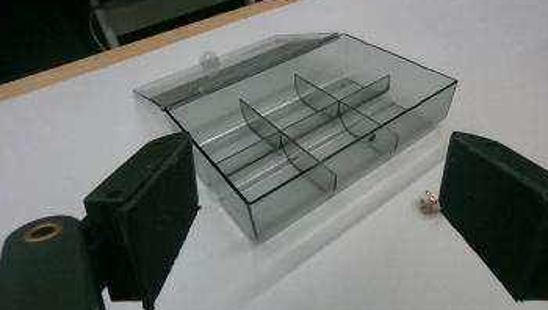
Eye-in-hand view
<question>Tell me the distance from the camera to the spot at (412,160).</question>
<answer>25.1cm.</answer>
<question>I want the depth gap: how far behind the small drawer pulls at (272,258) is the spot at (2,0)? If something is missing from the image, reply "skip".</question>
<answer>skip</answer>
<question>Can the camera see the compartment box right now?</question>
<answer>Yes.</answer>
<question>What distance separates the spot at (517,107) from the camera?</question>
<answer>28.4cm.</answer>
